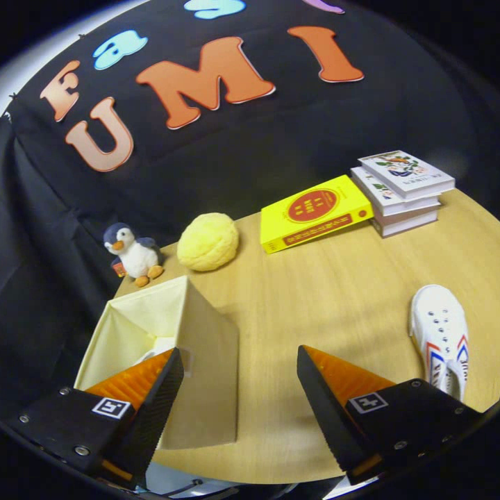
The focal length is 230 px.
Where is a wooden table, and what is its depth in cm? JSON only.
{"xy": [340, 292], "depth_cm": 36.1}
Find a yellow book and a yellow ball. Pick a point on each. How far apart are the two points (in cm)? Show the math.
Yellow book: pixel (316, 212), depth ~ 47.6 cm
Yellow ball: pixel (208, 241), depth ~ 51.4 cm
Gap across the image ~ 25.1 cm
Depth gap = 51.4 - 47.6 = 3.8 cm
Total distance = sqrt(gap across the image**2 + depth gap**2) = sqrt(25.1**2 + 3.8**2) = 25.4 cm
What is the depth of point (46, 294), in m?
0.739
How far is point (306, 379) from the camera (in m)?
0.115
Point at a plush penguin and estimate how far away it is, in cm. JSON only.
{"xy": [132, 253], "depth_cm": 63.1}
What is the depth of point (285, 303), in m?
0.396
